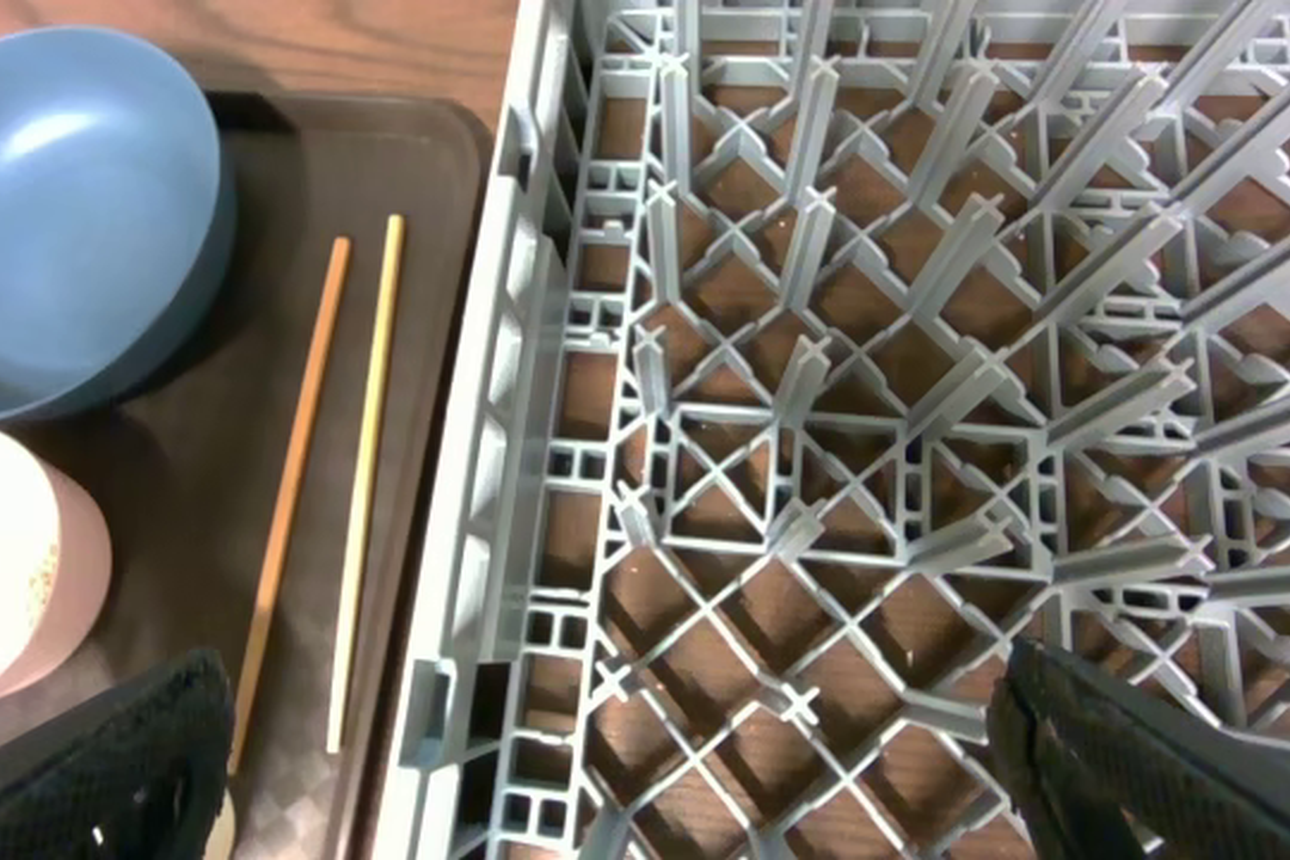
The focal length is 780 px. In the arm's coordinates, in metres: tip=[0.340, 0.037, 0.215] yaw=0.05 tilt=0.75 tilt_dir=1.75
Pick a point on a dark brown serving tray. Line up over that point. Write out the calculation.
Dark brown serving tray: at (345, 158)
Spot straight below the gripper: (666, 690)
Offset right in the image ~ -0.156 m
Offset up in the image ~ 0.251 m
Image right, in the arm's axes = (cos(yaw), sin(yaw)) = (cos(0.05), sin(0.05)) = (0.999, 0.050)
Image up, in the arm's axes = (-sin(yaw), cos(yaw)) = (-0.050, 0.999)
Move = offset right * image right + offset up * image up = -0.156 * (0.999, 0.050) + 0.251 * (-0.050, 0.999) = (-0.168, 0.243) m
Goal = tip + move = (0.340, 0.037) + (-0.168, 0.243) = (0.172, 0.280) m
Distance to move = sqrt((-0.168)**2 + 0.243**2) = 0.295 m
Lined up before moving (within 0.02 m)? 0.295 >= 0.02, so no
